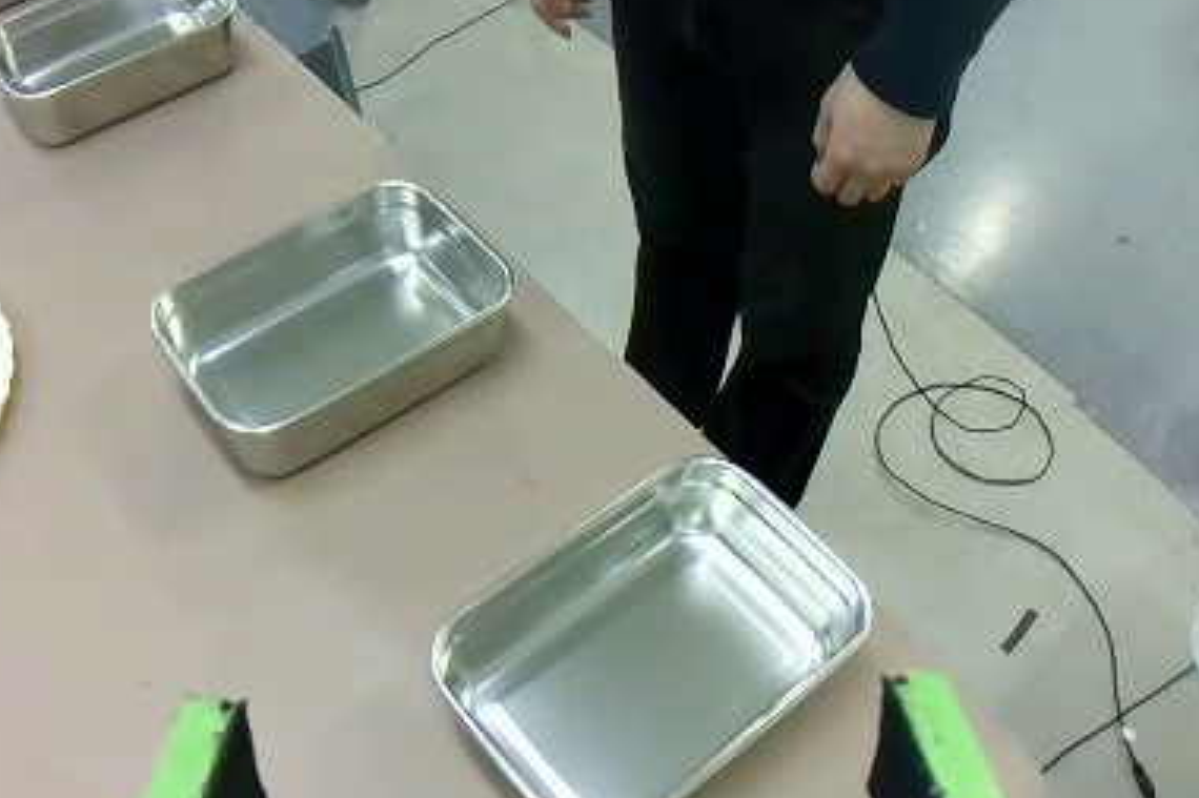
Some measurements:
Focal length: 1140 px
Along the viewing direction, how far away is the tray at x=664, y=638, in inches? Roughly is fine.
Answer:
About 22 inches.
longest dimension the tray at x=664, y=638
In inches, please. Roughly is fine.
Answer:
About 7 inches.
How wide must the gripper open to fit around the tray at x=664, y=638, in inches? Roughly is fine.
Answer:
About 5 inches.
